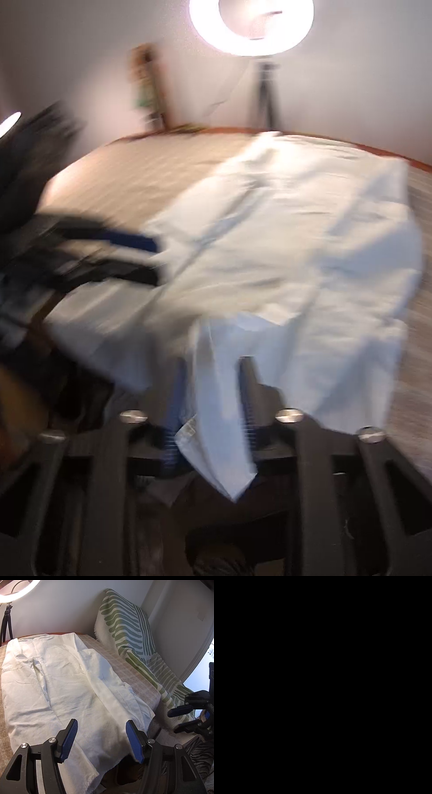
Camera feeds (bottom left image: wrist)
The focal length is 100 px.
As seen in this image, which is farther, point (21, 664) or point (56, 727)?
point (21, 664)

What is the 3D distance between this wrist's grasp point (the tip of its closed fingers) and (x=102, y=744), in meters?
0.065

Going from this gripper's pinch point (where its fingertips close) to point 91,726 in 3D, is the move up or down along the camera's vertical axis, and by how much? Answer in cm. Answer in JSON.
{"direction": "down", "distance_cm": 2.9}

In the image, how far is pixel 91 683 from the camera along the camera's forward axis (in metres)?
0.261

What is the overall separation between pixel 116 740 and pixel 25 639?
515 millimetres

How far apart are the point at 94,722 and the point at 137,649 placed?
644 mm

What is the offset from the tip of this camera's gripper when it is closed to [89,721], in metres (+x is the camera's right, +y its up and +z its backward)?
(-0.024, -0.021, -0.055)

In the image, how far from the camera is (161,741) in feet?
2.135

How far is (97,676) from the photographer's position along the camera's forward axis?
0.951ft

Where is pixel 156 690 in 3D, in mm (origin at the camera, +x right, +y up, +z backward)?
(217, -10, -401)

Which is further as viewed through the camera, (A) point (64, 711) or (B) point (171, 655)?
(B) point (171, 655)

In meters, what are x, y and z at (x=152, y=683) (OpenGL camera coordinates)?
(0.224, 0.021, -0.461)

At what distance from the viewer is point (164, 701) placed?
0.418m

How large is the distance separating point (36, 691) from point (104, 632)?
0.553 m

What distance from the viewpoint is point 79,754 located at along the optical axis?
0.125 meters

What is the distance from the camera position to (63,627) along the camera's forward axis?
52.5cm

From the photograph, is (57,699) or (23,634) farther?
(23,634)

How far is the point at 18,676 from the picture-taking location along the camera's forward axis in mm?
170

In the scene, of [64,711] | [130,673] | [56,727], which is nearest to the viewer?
[56,727]

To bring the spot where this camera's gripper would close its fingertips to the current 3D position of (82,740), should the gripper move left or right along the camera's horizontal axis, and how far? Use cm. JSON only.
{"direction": "left", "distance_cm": 3.2}

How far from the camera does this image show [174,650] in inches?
38.70

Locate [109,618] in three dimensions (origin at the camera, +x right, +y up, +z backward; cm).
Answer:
(2.2, 44.6, -54.9)

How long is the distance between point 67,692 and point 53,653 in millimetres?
193

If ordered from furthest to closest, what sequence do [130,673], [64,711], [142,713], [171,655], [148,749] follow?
1. [171,655]
2. [130,673]
3. [142,713]
4. [64,711]
5. [148,749]

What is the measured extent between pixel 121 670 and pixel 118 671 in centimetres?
2.2

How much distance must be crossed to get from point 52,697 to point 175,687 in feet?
3.033

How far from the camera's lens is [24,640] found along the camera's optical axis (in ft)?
0.976
